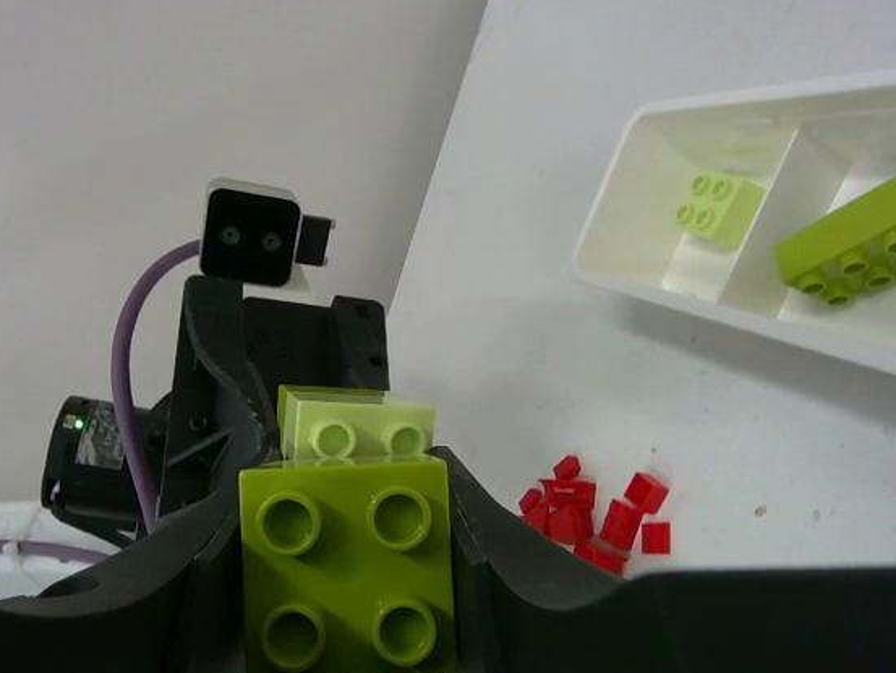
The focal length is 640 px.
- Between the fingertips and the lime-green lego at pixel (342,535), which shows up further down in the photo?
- The lime-green lego at pixel (342,535).
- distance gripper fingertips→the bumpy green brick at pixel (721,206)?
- 10.2 inches.
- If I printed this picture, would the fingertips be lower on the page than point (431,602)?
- No.
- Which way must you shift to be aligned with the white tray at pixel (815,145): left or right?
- Right.
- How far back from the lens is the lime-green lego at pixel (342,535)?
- 3.8 inches.
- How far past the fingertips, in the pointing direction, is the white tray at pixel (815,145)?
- 6.6 inches.
